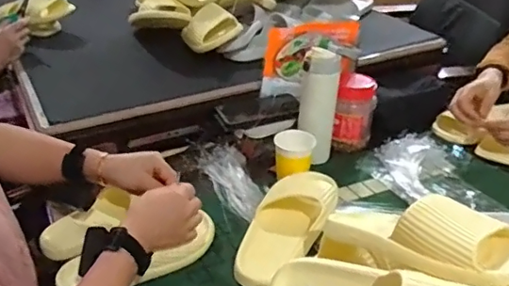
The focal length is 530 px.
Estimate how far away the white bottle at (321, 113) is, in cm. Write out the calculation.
Edge pixels: (327, 49), (312, 164)
Real span ~ 21.4 cm
Apparent span = sqrt((327 - 312)**2 + (164 - 49)**2) = 116 px
Depth = focal length * real span / apparent span = 530 * 21.4 / 116 = 97.8 cm
